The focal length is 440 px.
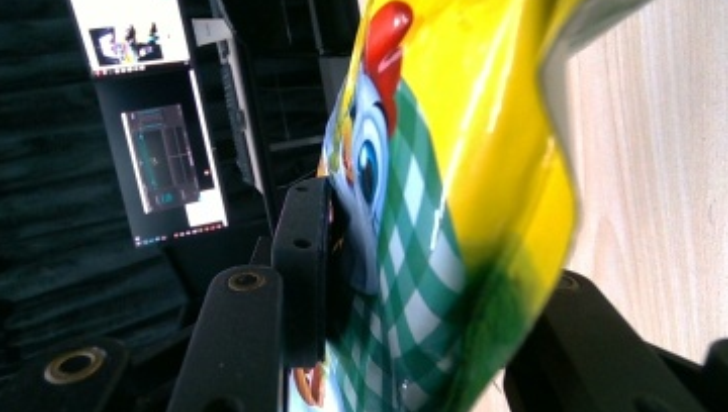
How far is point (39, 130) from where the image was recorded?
6.314ft

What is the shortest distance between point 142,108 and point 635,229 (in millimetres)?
1750

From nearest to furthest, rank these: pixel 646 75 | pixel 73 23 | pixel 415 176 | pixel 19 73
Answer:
1. pixel 415 176
2. pixel 646 75
3. pixel 73 23
4. pixel 19 73

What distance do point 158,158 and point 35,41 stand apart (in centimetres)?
84.3

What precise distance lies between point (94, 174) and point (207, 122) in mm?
727

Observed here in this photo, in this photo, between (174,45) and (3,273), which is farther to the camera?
(3,273)

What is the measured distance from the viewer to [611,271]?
0.874 feet

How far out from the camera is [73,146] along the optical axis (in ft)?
6.444

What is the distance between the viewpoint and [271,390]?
5.4 cm

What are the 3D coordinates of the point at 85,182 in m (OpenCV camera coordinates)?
(-1.294, -0.108, 1.998)

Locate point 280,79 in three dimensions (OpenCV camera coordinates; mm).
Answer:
(-363, -544, 1896)

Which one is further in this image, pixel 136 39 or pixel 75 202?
pixel 75 202

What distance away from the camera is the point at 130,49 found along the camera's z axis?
1.557 m

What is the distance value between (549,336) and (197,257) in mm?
1973

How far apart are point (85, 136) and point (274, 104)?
889 millimetres

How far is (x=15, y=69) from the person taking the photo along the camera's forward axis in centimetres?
187.1

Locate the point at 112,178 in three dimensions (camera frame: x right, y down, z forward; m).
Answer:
(-1.180, -0.128, 2.020)

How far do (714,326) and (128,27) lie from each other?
5.908 ft

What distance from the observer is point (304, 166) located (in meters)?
1.882

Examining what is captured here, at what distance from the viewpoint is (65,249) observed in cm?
202.7

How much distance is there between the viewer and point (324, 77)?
1.822 meters

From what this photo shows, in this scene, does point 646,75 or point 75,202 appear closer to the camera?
point 646,75

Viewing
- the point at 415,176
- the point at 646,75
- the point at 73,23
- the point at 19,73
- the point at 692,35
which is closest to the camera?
the point at 415,176
